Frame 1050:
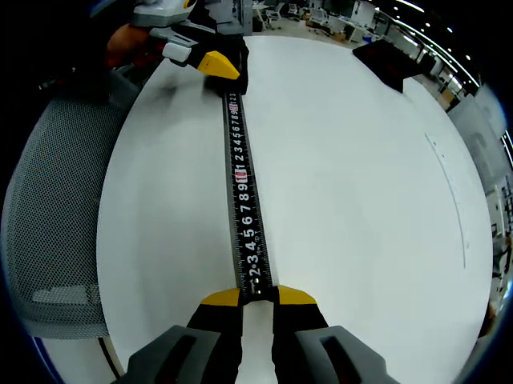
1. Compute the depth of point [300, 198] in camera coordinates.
15.2 cm
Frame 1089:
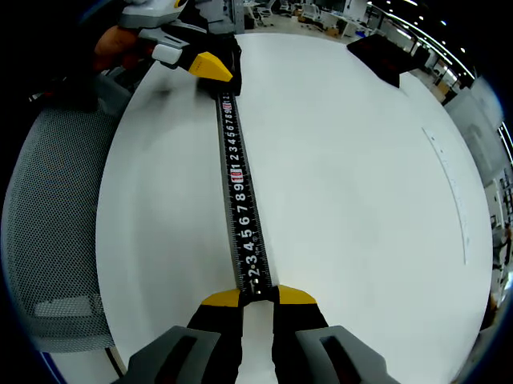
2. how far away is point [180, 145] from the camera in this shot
16.7 cm
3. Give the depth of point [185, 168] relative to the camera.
15.7 cm
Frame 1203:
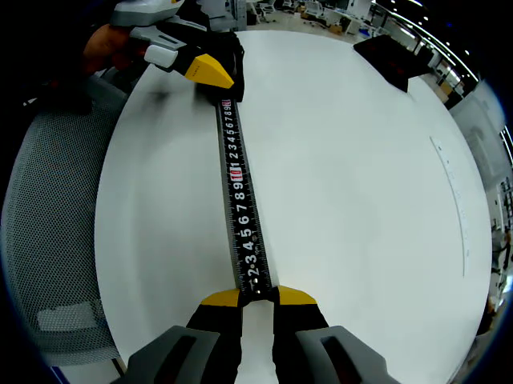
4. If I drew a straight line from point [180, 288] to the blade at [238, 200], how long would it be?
9.2 cm
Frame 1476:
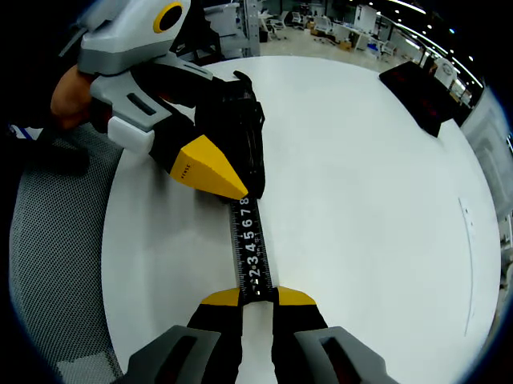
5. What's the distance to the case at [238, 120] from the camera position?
10.1 cm
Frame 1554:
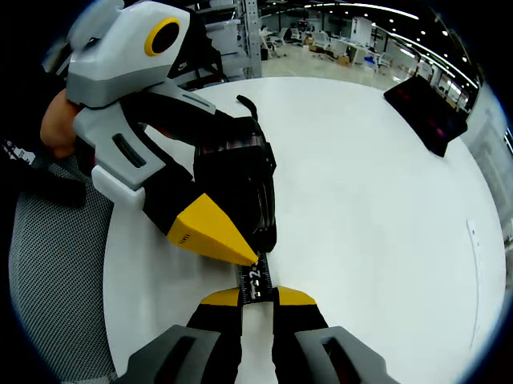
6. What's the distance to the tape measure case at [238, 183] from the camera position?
9.3 cm
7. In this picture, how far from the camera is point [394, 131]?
21.9 cm
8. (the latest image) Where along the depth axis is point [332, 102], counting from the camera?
25.4 cm
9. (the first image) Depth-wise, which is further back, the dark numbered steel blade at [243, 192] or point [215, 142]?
point [215, 142]
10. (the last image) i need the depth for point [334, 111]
23.8 cm
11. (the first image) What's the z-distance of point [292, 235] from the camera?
14.1 cm
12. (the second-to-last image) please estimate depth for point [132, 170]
18.2 cm
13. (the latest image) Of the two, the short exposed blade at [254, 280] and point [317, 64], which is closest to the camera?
the short exposed blade at [254, 280]
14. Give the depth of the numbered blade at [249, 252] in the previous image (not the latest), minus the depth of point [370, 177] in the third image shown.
-3.9 cm
